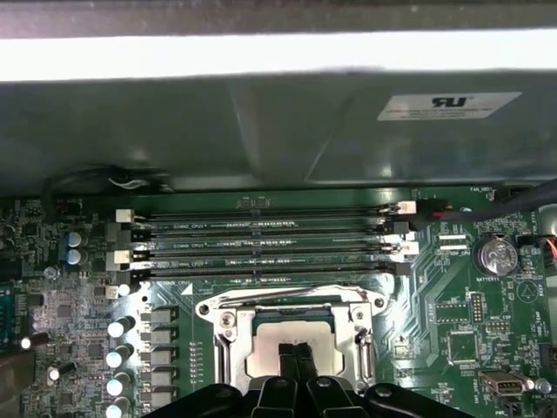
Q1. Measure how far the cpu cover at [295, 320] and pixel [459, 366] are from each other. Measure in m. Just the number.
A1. 0.094

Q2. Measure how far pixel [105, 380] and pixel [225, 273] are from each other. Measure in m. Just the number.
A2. 0.084

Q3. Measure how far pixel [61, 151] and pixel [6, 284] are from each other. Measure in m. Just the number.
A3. 0.108

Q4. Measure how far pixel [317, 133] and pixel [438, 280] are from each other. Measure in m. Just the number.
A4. 0.128

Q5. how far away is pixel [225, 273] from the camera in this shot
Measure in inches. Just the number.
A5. 7.3

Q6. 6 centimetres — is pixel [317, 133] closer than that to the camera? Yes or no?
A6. No.

